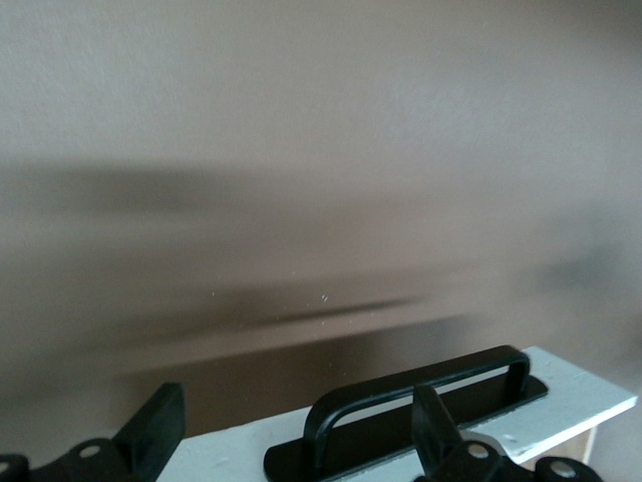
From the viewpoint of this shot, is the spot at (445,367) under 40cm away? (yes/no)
Yes
